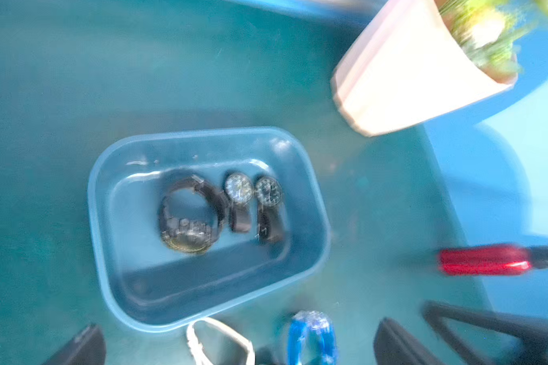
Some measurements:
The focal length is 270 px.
Q1. is the blue-grey storage box @ 164,288 on the right of the claw?
A1. No.

Q2. Right or left — which way should the gripper go to back away from the chunky black watch @ 185,234?
A2. Right.

Q3. Moving the gripper 8 inches ahead, are its fingertips left short of the blue-grey storage box @ 164,288?
A3. No.

